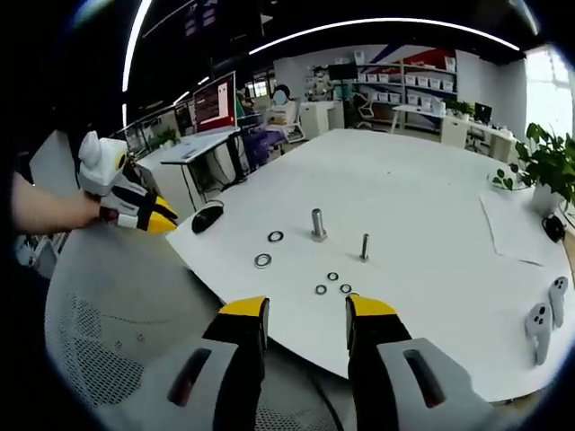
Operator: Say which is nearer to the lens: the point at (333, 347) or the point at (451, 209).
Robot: the point at (333, 347)
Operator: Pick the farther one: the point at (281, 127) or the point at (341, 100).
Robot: the point at (341, 100)
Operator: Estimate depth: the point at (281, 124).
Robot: 2.34 meters
